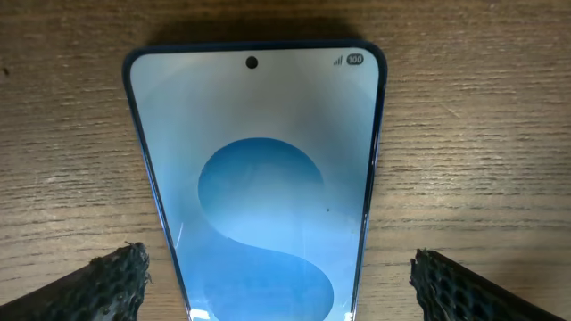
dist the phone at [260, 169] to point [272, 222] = 0.022 metres.
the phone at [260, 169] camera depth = 0.096 metres.
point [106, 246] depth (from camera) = 0.122 metres.
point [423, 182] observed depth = 0.110 metres.
